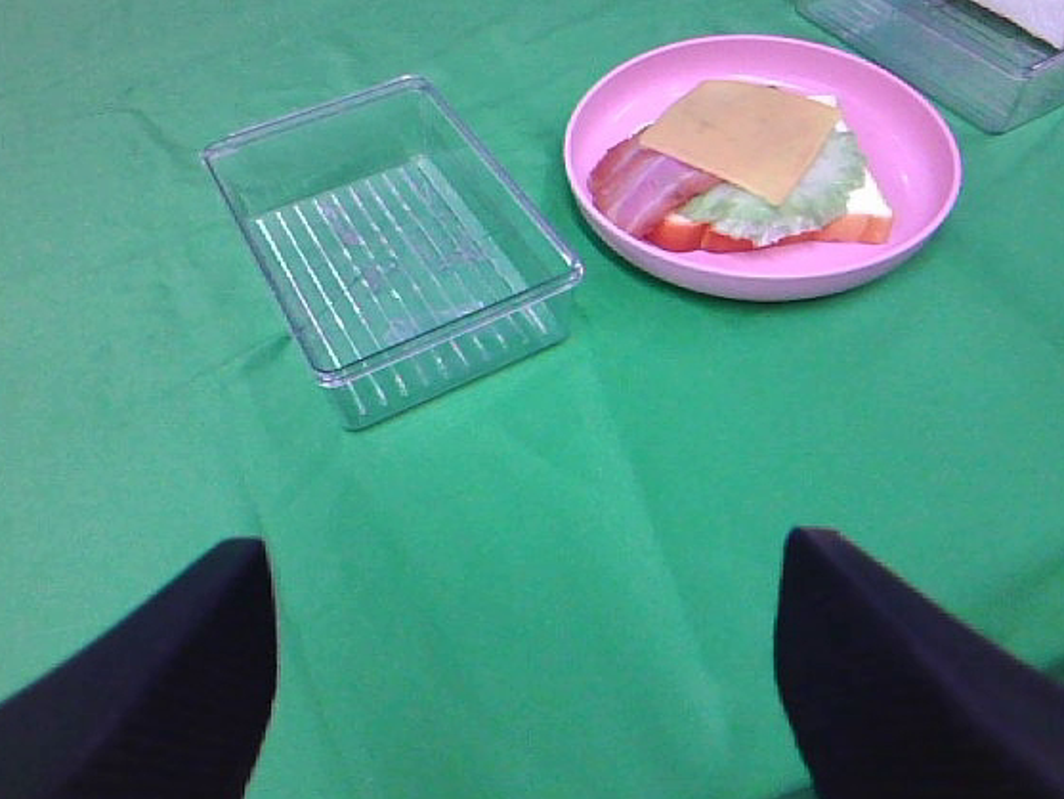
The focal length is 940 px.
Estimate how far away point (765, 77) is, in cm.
58.2
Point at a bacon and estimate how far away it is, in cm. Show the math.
Location: (637, 184)
Endpoints: (600, 212), (673, 159)
Size in the image = sqrt((673 - 600)^2 + (212 - 159)^2) = 90 px
Real size: about 4.8 cm
Depth = focal length * real size / size in the image = 940 * 4.8 / 90 = 50.1 cm
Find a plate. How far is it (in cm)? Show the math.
Location: (904, 136)
Endpoints: (566, 167), (959, 167)
Size in the image = 959 - 566 = 393 px
Real size: about 20.7 cm
Depth = focal length * real size / size in the image = 940 * 20.7 / 393 = 49.5 cm
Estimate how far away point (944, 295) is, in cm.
48.0
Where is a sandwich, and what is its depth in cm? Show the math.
Location: (747, 165)
Endpoints: (596, 166), (868, 166)
Size in the image = 868 - 596 = 272 px
Real size: about 14.5 cm
Depth = focal length * real size / size in the image = 940 * 14.5 / 272 = 50.1 cm
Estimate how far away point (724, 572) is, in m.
0.385
